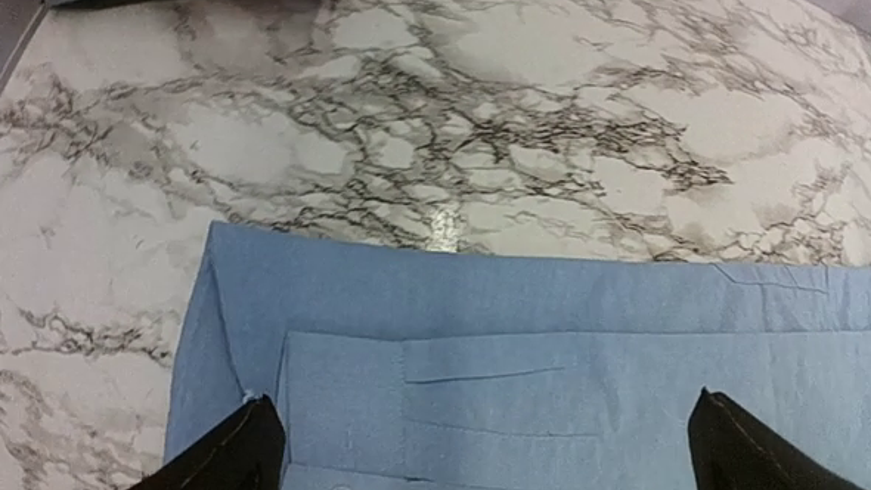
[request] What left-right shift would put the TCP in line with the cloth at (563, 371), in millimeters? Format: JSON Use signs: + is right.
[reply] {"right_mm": 41}
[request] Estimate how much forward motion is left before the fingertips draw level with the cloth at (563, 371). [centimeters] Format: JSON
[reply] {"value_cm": 11.6}
